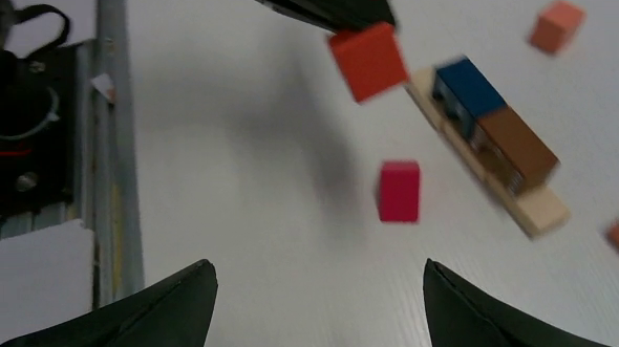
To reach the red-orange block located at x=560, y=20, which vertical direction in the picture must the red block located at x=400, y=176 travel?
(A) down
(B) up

B

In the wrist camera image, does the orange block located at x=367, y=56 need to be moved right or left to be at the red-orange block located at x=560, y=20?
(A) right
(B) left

A

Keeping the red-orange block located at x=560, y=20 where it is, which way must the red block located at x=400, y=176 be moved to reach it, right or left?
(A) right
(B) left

A

